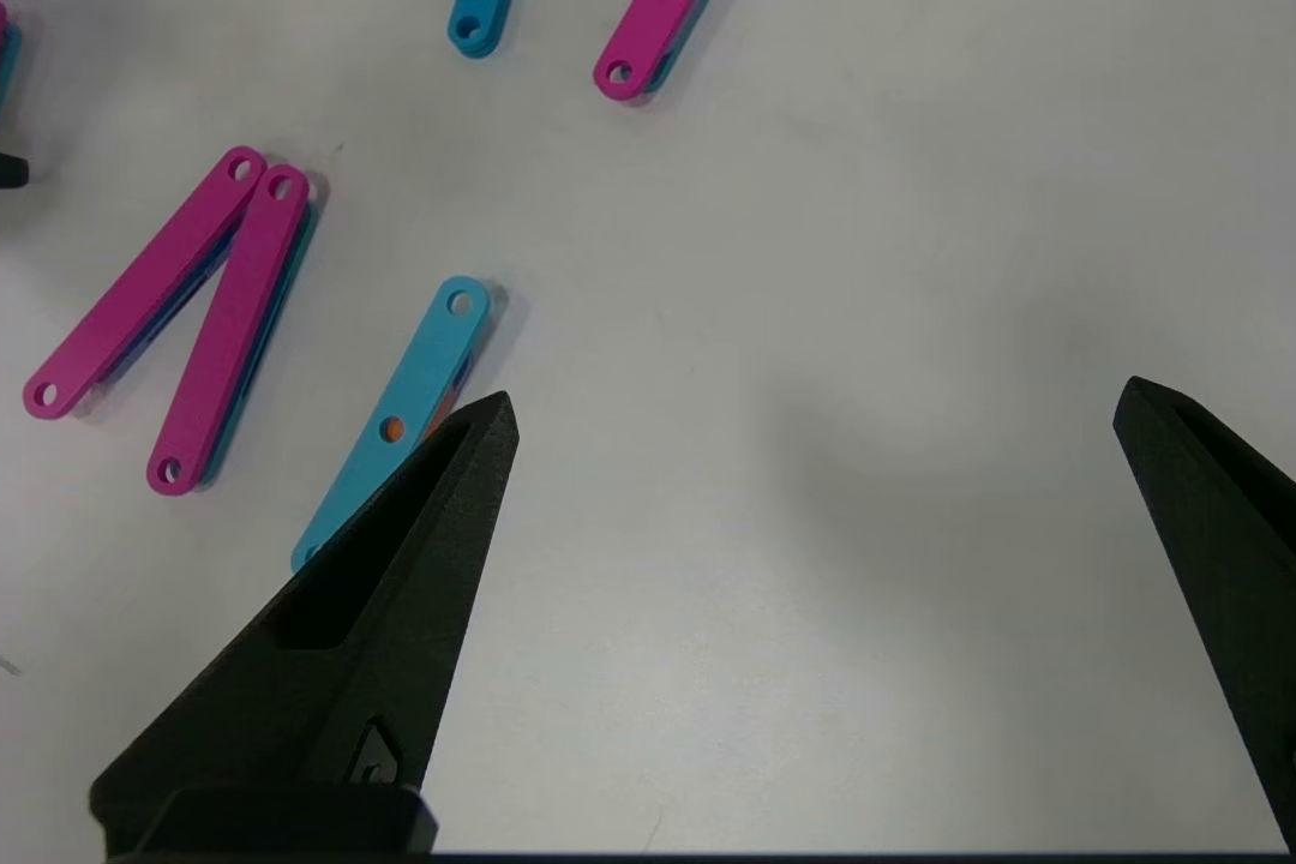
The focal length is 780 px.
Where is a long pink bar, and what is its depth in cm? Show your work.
Position in the image: (274, 217)
Edges: (167, 493), (292, 168)
Size in pixels = √((292 - 167)² + (493 - 168)²) = 348 px
Actual size ≈ 12.7 cm
Depth = focal length × actual size / size in pixels = 780 × 12.7 / 348 = 28.5 cm
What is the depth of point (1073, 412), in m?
0.251
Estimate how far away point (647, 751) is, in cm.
25.1
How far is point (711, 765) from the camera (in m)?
0.248
